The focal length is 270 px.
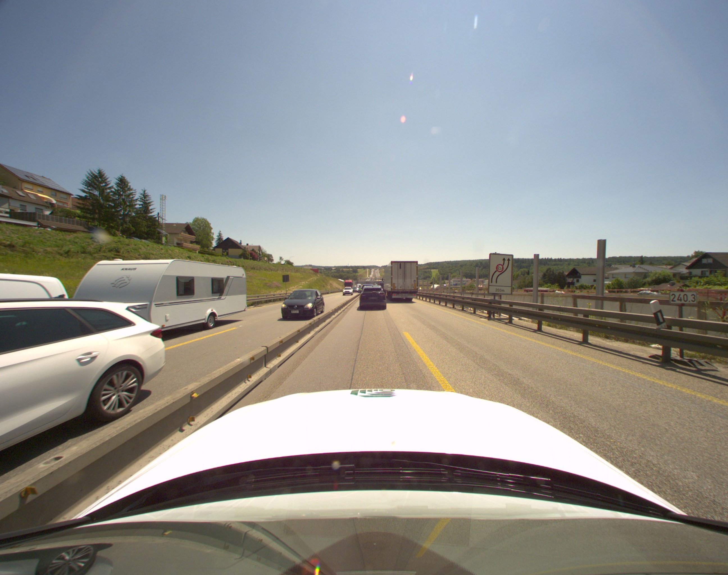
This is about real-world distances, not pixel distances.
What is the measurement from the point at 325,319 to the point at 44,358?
838 cm

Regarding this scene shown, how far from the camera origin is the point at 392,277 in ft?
85.6

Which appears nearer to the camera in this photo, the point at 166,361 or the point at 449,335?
the point at 166,361

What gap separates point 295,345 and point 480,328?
6.59 meters

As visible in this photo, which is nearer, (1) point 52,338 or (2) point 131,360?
(1) point 52,338

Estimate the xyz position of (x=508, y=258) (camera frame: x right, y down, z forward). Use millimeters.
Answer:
(6942, -1362, 13577)

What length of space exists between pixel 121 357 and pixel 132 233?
256 ft

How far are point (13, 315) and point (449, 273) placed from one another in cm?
3800

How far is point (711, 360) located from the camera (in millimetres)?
5414

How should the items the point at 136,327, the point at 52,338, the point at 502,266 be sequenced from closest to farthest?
1. the point at 52,338
2. the point at 136,327
3. the point at 502,266

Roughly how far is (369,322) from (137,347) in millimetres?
8722

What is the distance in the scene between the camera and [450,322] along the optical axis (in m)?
11.6

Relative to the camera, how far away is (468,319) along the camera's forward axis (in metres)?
12.4

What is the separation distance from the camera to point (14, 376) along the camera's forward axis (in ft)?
7.52

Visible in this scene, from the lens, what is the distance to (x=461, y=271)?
32.7 meters

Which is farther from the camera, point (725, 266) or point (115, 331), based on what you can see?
point (725, 266)

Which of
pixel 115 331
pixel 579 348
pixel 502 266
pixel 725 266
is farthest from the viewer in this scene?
pixel 725 266

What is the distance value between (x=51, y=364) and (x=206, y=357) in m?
3.62

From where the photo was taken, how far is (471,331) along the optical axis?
922 cm

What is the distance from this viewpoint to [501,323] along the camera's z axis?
36.3ft

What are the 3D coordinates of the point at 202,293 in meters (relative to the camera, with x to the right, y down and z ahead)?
(-6.41, 0.30, 10.48)

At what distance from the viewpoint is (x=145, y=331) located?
3.72 m

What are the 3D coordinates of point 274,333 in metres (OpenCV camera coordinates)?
(-3.21, 1.58, 9.21)
